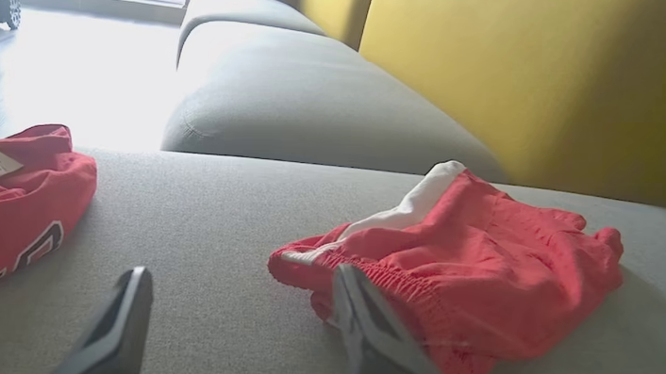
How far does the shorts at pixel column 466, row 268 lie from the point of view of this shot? 11.2 inches
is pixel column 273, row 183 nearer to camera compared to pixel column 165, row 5 yes
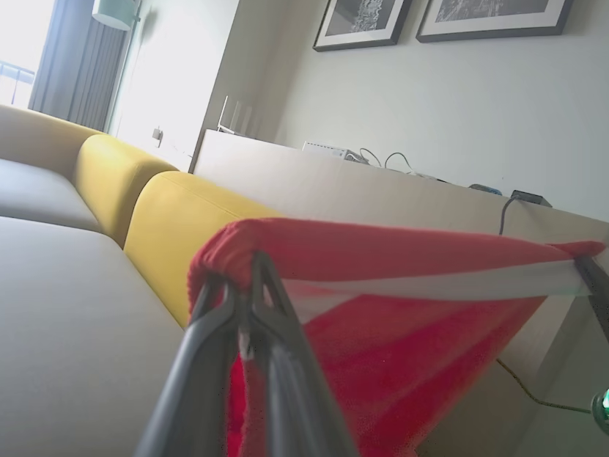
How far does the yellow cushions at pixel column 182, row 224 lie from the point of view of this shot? 43.2 inches
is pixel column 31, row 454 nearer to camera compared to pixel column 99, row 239 yes
